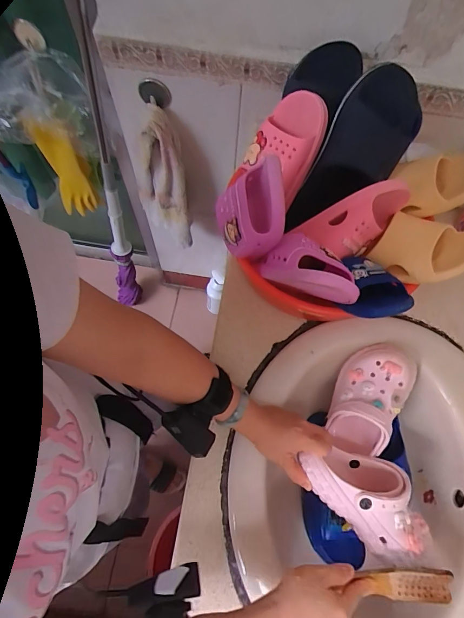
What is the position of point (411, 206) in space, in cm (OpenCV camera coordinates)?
(26.1, -15.0, 51.0)

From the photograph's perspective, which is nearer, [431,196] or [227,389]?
[227,389]

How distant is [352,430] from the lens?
566mm

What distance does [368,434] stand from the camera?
55.2cm

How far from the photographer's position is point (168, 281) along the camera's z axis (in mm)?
1445

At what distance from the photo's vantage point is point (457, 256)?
475 mm

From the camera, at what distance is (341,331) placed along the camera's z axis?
57.6 cm

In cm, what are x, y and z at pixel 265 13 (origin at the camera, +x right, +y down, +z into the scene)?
(4.8, -42.7, 50.8)

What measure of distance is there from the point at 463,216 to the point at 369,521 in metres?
0.539

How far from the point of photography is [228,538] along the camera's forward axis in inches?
18.47

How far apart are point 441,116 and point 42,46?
778mm

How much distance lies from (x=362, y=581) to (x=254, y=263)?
0.423m

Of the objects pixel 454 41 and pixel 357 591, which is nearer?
pixel 357 591

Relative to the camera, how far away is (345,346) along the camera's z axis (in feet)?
1.867

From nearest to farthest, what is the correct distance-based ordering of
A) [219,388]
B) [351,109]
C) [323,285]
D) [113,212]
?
[323,285] → [219,388] → [351,109] → [113,212]

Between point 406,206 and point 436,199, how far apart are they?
0.038 m

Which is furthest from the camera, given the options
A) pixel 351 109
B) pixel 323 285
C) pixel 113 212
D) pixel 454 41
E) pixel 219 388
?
pixel 113 212

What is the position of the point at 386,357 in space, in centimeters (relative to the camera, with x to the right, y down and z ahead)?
(23.2, 7.3, 52.7)

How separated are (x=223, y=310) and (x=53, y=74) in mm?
621

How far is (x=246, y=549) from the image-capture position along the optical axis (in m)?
0.466

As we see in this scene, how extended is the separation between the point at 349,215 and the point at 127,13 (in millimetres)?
563

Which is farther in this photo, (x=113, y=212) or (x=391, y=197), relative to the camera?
(x=113, y=212)

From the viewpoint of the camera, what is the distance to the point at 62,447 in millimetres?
232
